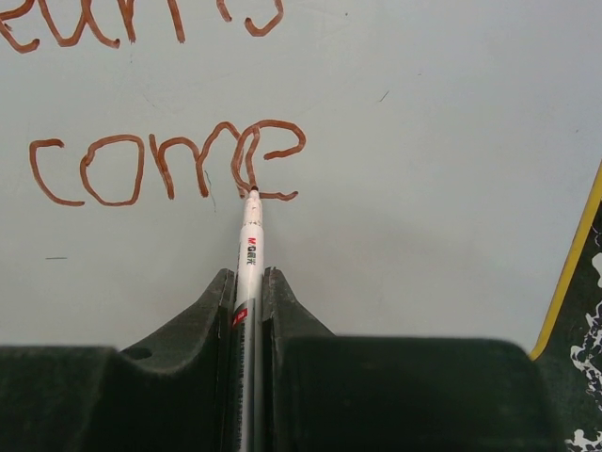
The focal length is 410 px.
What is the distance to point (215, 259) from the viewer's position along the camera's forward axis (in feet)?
0.672

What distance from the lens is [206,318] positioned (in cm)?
9.3

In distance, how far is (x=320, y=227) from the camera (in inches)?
8.44

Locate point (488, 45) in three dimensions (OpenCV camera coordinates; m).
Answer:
(0.078, -0.075, 0.175)

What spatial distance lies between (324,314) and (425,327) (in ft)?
0.215

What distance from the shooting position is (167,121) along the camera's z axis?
7.02 inches

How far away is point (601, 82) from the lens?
7.32 inches

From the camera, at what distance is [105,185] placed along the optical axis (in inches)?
7.30

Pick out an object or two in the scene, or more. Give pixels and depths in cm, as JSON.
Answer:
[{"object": "white marker", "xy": [250, 240], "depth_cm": 15.3}]

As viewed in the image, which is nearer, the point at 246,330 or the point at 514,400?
the point at 514,400

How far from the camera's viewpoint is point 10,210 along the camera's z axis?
0.611 ft

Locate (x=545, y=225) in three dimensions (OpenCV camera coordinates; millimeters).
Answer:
(130, 0, 226)

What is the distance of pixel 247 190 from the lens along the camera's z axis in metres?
0.194

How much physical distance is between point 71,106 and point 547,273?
0.266 metres

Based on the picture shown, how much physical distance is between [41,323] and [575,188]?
291mm

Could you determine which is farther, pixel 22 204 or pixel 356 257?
pixel 356 257

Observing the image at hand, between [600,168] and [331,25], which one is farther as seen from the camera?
[600,168]

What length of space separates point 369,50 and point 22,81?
145 millimetres
